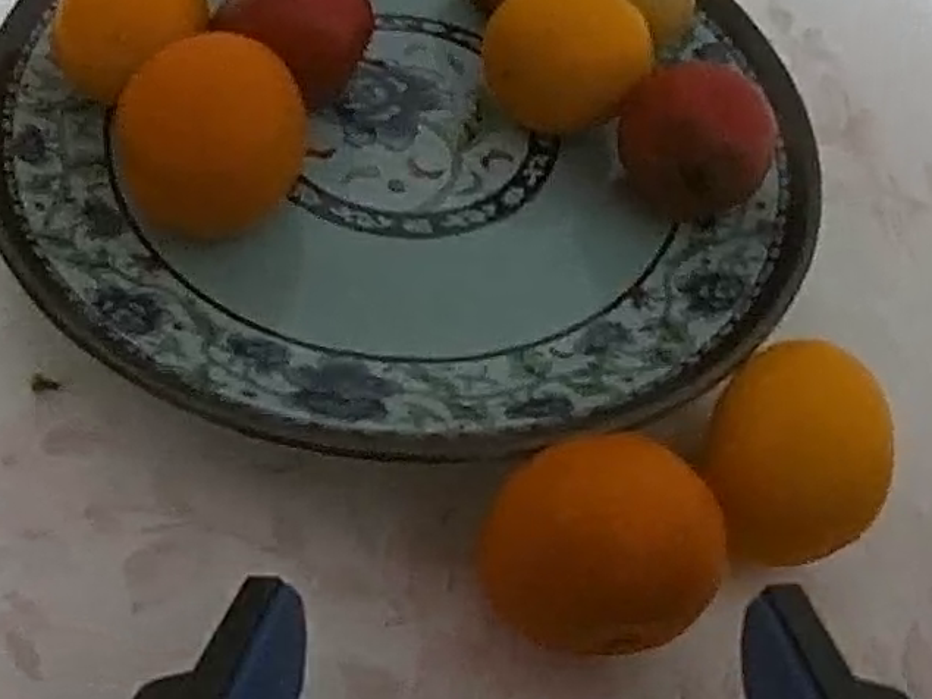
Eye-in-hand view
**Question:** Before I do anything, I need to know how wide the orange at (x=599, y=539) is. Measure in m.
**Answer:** 0.035

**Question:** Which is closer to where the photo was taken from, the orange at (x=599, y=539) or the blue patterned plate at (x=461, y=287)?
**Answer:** orange

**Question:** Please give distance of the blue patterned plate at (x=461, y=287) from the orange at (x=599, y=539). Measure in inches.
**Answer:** 2.5

